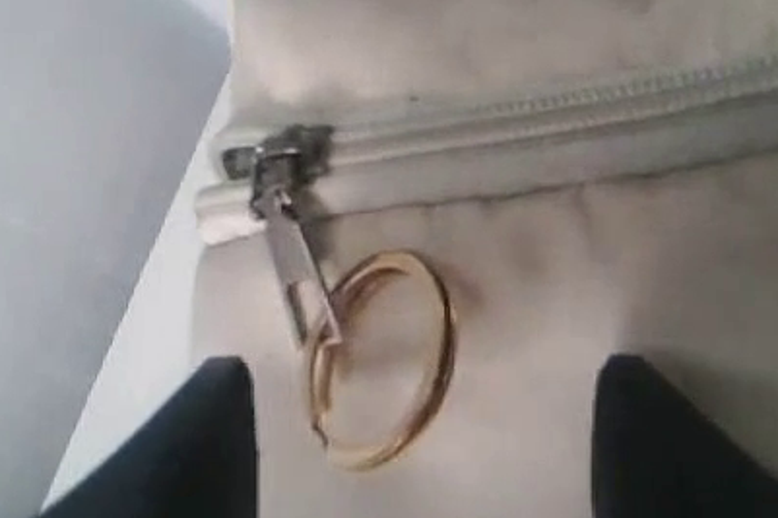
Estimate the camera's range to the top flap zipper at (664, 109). From the lens, the top flap zipper at (664, 109) is about 12.2 centimeters away.
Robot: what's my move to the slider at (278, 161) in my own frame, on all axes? For the jaws to reach the slider at (278, 161), they need to travel 2.2 centimeters left, 2.2 centimeters up and 3.5 centimeters forward.
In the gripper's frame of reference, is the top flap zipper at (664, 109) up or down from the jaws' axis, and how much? Relative to where the jaws point in the wrist view, the top flap zipper at (664, 109) is 3.6 centimeters up.
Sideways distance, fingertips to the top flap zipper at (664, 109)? The lateral offset of the top flap zipper at (664, 109) from the gripper fingertips is 3.1 centimeters right.
